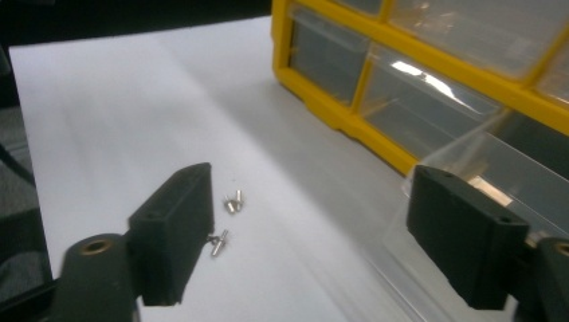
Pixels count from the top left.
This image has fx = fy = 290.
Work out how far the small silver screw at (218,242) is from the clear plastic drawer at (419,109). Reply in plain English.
Roughly 206 mm.
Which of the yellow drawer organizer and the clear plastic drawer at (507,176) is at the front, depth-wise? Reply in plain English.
Looks like the clear plastic drawer.
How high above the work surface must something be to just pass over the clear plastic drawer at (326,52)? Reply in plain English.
It reaches 100 mm.
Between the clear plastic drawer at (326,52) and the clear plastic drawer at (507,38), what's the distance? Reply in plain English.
About 171 mm apart.
